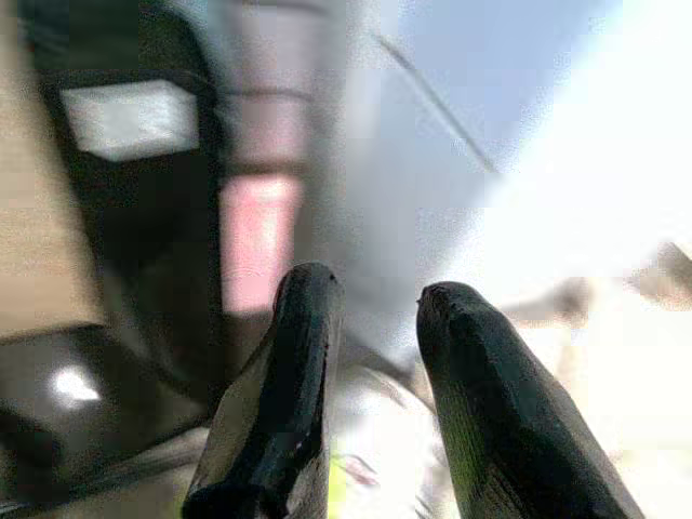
whether the surface at <116, 147> is farther from the viewer than the surface at <408, 473> Answer: Yes
Checking: how far is the surface at <197, 95> from my camera right now in millimetres? Tell me briefly. Answer: Roughly 278 millimetres from the viewpoint.
Which is the closer of the two, the surface at <487, 493> or the surface at <104, 76>? Answer in a sentence. Answer: That's the surface at <487, 493>.
Camera-to-surface at <322, 127> range in millimetres? Answer in a sentence. Answer: That's 272 millimetres.
At what distance from the camera does the surface at <510, 344> appear in millimetres? Tell me briefly. Answer: 71 millimetres.
Please determine how far apart the surface at <408, 473> and the surface at <510, 344> are. Report lengths in millimetres. Answer in a sentence. Answer: The distance is about 145 millimetres.
